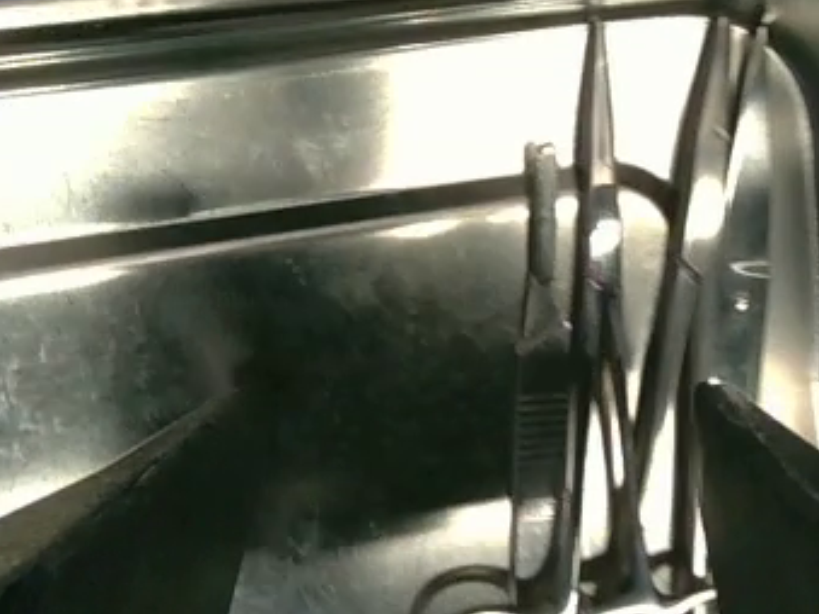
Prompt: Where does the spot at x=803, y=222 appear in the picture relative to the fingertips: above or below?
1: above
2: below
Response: 1

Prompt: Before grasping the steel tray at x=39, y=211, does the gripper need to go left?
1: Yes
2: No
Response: 1

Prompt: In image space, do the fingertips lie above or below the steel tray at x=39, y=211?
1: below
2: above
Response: 1

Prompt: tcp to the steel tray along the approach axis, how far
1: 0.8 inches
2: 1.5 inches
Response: 1

